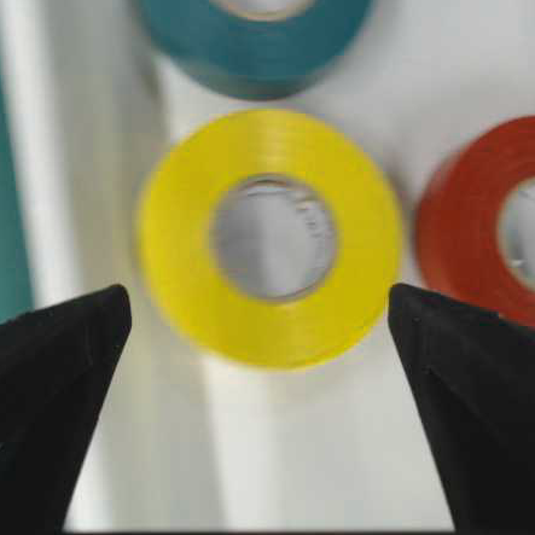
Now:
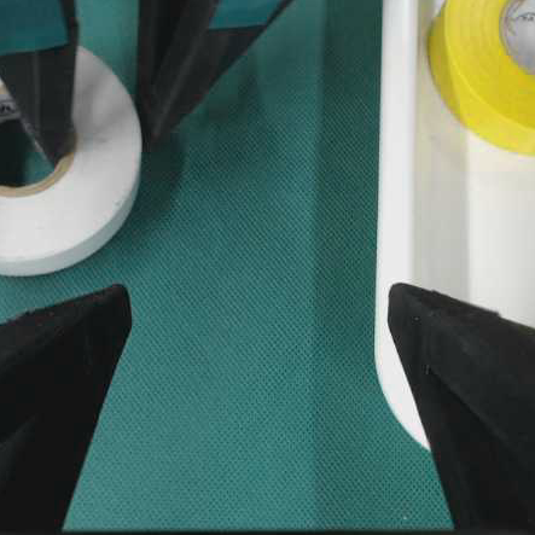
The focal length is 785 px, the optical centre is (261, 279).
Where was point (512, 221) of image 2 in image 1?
[267, 462]
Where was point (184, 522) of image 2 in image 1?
out of view
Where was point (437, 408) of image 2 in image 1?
on the gripper
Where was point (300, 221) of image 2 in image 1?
hidden
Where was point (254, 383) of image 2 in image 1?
out of view
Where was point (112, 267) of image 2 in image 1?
out of view
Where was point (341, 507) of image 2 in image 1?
out of view
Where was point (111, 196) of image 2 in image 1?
out of view
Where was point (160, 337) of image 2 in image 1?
out of view
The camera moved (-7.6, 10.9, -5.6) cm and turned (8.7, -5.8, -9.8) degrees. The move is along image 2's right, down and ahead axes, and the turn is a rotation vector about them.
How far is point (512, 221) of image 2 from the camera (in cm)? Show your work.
In image 1: (267, 462)
Lens distortion: small
Without the rotation = (267, 462) rotated by (-8.7, 5.8, 9.8) degrees = (305, 599)
Disparity in y = 599 - 221 = 378 px
Pixels from centre = 599 - 279 = 320 px
Depth = (focal length * move down - pixels from centre * move ahead) / disparity = (785 * 10.9 - 320 * (-5.6)) / 378 = (8556.5 - (-1792)) / 378 = 10348.5 / 378 = 27.4 cm
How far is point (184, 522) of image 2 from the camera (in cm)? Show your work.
In image 1: out of view, so can't triangulate
Estimated depth: about 24.3 cm
